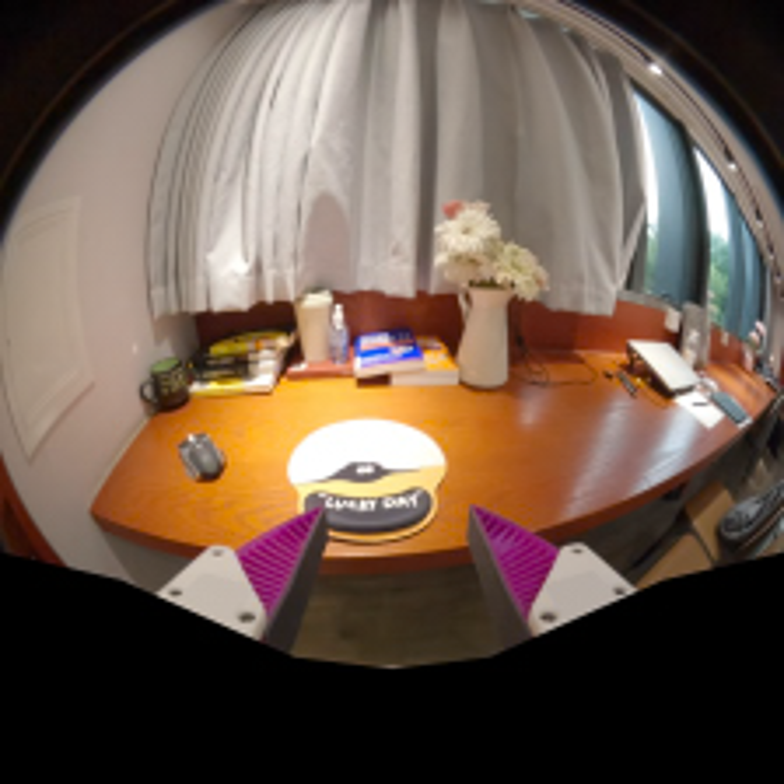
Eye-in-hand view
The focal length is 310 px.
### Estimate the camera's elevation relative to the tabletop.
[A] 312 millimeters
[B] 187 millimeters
[A]

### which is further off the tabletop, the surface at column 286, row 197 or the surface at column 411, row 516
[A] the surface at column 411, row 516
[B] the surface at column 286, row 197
[B]

